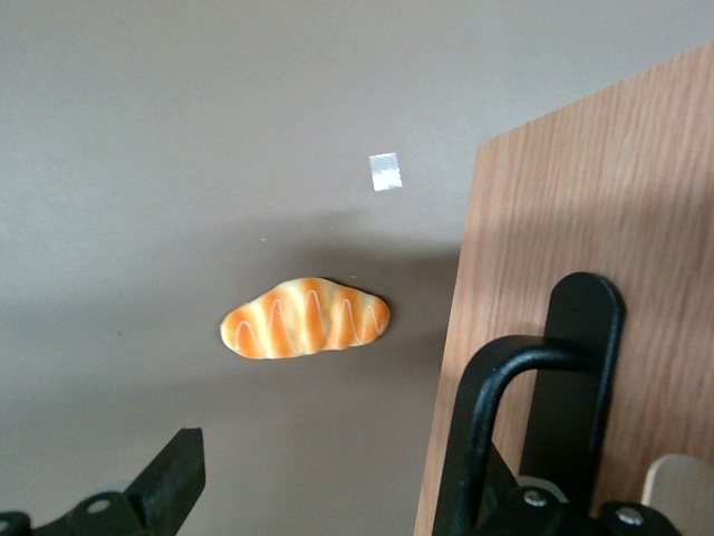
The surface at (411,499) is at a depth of 40.4 cm.
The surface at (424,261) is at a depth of 38.6 cm.
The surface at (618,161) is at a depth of 14.2 cm.
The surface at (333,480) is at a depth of 38.7 cm.
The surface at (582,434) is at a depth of 13.1 cm.
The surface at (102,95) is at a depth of 32.3 cm.
